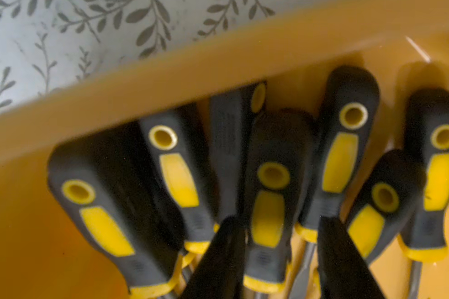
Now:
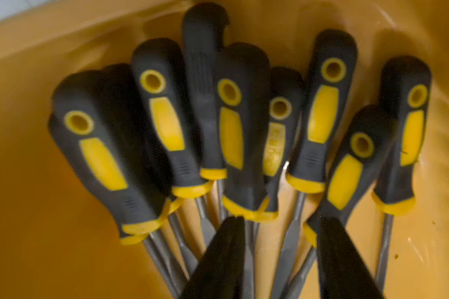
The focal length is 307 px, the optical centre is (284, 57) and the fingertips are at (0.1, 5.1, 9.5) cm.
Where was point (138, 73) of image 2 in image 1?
[146, 128]
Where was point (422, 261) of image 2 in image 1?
out of view
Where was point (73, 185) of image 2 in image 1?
[77, 242]
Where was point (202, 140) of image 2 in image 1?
[218, 194]
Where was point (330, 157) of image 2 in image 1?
[347, 204]
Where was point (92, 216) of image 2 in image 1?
[98, 271]
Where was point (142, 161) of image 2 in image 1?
[151, 218]
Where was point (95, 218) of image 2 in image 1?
[100, 272]
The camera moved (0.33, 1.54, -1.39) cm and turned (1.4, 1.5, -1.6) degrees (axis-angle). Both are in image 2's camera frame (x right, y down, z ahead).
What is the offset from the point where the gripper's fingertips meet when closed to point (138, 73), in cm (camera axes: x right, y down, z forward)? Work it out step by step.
In image 1: (146, 128)
Lens distortion: small
Corrected for the turn = (146, 128) rotated by (-1.4, -1.5, 1.6) degrees = (133, 133)
Parallax in y = 133 − 73 = 60 px
Pixels from centre = 133 − 57 = 76 px
Depth = (focal length × move down − pixels from centre × move ahead) / parallax = (307 × 1.54 − 76 × (-1.39)) / 60 = (472.78 − (-105.64)) / 60 = 578.42 / 60 = 9.6 cm
Right of the camera = (x − centre x) × depth / focal length = (138 − 284) × 9.6 / 307 = -4.6 cm
Down from the camera = (y − centre y) × depth / focal length = (73 − 57) × 9.6 / 307 = 0.5 cm
From the fingertips = (right, down, depth) − fingertips = (-4.6, 0.5, 9.6) − (0.1, 5.1, 9.5) = (-4.7, -4.6, 0.1) cm
Would closing now pinch that exact spot? no
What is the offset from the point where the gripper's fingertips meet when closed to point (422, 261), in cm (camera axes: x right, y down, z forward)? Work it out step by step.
In image 1: out of view, so can't triangulate
Estimated depth ≈ 15.2 cm
Right of the camera ≈ 6.9 cm
Down from the camera ≈ 9.4 cm
From the fingertips = (right, down, depth) − fingertips = (6.9, 9.4, 15.2) − (0.1, 5.1, 9.5) = (6.8, 4.3, 5.7) cm
Would closing now pinch that exact spot? no
